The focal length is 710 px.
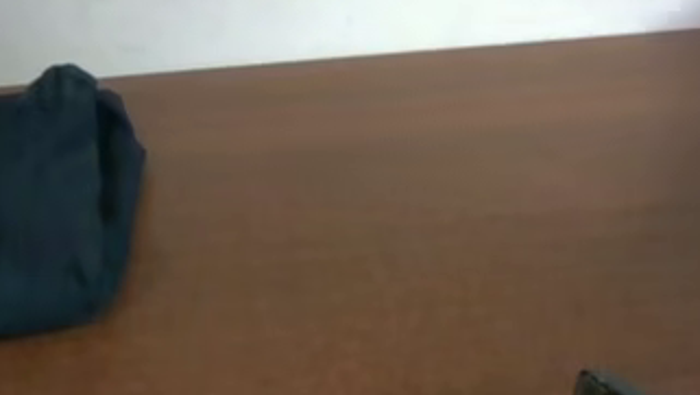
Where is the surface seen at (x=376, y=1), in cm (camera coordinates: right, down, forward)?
(2.1, -16.9, 61.4)

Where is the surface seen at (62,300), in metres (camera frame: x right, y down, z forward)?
(-0.134, 0.048, 0.316)

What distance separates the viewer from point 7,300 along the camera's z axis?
308mm

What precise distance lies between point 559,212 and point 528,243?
1.50 inches

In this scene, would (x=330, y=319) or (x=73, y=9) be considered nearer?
(x=330, y=319)

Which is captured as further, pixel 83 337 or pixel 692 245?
pixel 692 245

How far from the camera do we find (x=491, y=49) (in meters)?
0.648

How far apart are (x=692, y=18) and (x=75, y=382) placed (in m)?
0.619

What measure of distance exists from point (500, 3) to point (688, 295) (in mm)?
338

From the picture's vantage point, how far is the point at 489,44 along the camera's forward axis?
0.653m

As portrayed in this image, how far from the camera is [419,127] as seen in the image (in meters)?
0.527

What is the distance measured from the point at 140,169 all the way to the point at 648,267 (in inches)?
11.94

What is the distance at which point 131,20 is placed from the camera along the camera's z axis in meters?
0.577

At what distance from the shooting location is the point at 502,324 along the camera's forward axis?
1.178ft

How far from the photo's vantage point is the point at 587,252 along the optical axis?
0.408 m

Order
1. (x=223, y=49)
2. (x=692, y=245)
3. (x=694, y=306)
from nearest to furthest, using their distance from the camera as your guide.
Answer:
(x=694, y=306)
(x=692, y=245)
(x=223, y=49)

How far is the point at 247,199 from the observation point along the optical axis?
44.2cm

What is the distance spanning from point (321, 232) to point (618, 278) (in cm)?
15.5

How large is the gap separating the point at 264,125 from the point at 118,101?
112 millimetres

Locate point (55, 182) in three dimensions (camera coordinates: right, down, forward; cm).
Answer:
(-16.5, -0.8, 37.9)

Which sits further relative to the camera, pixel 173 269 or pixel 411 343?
pixel 173 269

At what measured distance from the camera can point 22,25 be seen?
22.00 inches

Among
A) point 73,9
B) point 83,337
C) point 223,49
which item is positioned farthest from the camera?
point 223,49
